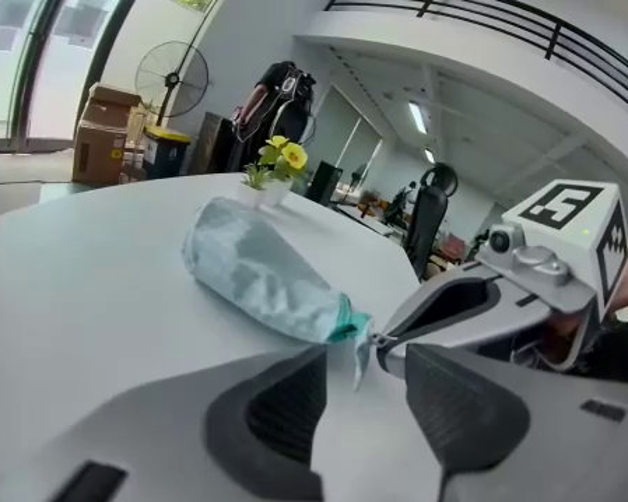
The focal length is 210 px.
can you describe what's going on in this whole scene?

a white table sits in a bright room with a railed upper level, and a pale blue-grey fabric item with a teal edge lies on it near some small potted flowers. two grippers are in view, one at the bottom edge and another on the right with black and white square markers on it. behind the table there are cardboard boxes, a standing fan and a black office chair.

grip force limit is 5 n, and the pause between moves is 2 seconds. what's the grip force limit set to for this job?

the grip force limit is 5 n.

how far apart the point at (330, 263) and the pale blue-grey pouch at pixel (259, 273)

0.185 metres

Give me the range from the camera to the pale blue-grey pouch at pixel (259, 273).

0.205 metres

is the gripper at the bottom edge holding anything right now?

no, its jaws are open and it doesn't seem to be holding anything.

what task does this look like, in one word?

bagging

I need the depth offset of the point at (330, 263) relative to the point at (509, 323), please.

0.289 metres

